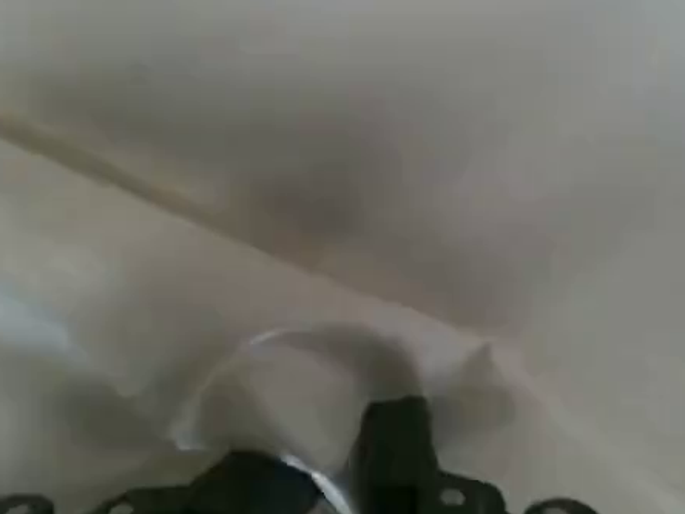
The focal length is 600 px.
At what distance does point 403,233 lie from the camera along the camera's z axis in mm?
149

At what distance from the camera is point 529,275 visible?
0.520 ft

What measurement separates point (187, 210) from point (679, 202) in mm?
132

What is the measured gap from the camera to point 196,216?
5.59 inches

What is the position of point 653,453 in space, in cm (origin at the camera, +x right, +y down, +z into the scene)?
(9.7, 6.1, 18.2)

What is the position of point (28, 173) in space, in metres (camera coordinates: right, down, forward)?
(-0.068, -0.018, 0.133)

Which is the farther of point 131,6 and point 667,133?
point 667,133

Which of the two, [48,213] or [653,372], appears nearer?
[48,213]

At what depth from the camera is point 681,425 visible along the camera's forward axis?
0.182m

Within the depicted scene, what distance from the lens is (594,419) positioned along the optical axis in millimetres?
174

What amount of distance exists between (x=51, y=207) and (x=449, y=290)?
3.80 inches

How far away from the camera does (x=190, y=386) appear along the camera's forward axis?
14.3 cm

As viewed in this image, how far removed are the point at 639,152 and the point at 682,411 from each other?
8.5 centimetres

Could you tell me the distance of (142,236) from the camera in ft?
0.459

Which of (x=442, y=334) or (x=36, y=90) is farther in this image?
(x=442, y=334)

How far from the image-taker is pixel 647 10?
0.471ft

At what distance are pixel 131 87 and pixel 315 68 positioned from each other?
40 mm

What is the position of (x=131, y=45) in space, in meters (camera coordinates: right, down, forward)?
(-0.045, -0.045, 0.128)

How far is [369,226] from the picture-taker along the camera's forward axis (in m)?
0.147

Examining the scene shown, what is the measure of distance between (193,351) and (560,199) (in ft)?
0.328

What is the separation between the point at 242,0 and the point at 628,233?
0.116m
